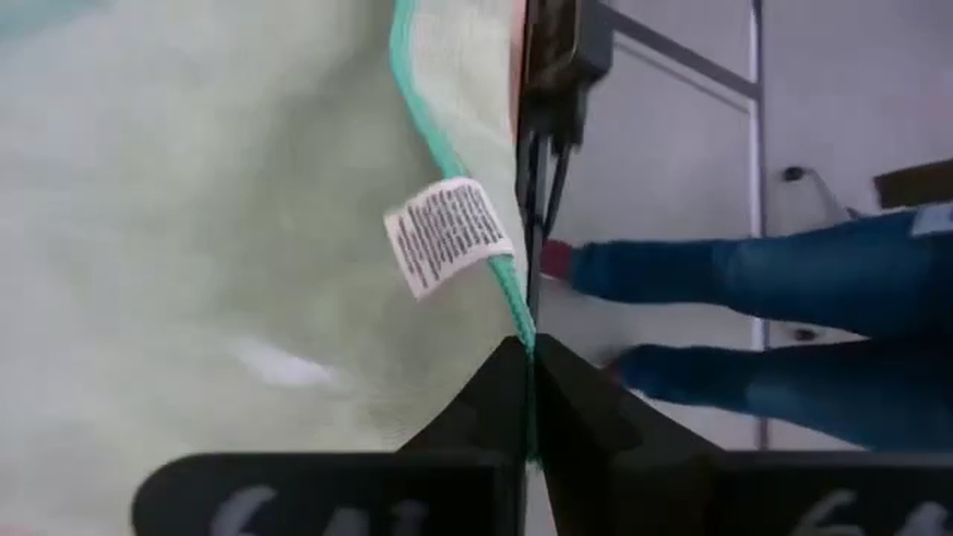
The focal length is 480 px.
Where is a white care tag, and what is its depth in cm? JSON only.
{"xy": [444, 228], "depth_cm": 11.0}
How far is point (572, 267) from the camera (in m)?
1.223
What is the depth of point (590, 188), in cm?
138.1
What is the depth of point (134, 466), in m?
0.171
